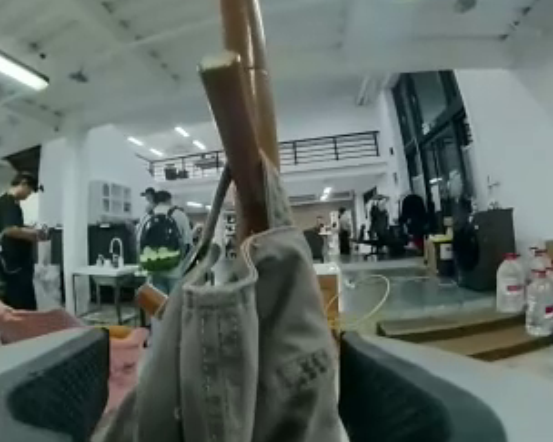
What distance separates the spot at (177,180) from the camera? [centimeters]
451 centimeters
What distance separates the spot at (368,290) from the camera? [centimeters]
395 centimeters
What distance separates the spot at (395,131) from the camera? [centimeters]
484 centimeters
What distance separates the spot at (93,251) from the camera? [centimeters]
358 centimeters
